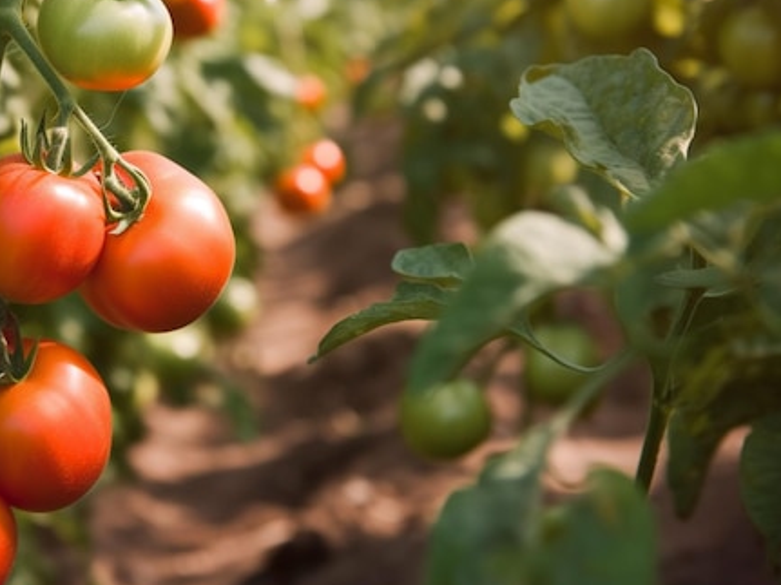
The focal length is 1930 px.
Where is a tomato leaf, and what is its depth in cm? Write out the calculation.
Position in the image: (508, 288)
Endpoints: (408, 379), (578, 227)
Apparent size = √((578 - 408)² + (379 - 227)²) = 228 px
Real size ≈ 7.3 cm
Distance from the camera = focal length · real size / apparent size = 1930 · 7.3 / 228 = 61.8 cm
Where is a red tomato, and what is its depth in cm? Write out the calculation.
Position in the image: (163, 254)
Endpoints: (131, 328), (198, 178)
Apparent size = √((198 - 131)² + (328 - 178)²) = 164 px
Real size ≈ 6.6 cm
Distance from the camera = focal length · real size / apparent size = 1930 · 6.6 / 164 = 77.7 cm
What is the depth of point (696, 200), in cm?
60.1
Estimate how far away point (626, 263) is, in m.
0.620
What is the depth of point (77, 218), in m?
0.751
